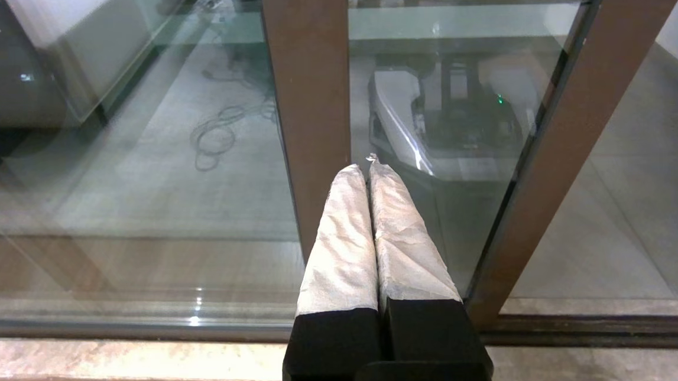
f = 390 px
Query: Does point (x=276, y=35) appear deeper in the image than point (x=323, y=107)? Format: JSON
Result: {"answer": false}
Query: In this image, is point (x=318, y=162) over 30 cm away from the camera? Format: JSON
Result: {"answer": false}
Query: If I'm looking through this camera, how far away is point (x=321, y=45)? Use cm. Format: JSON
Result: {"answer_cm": 19.3}
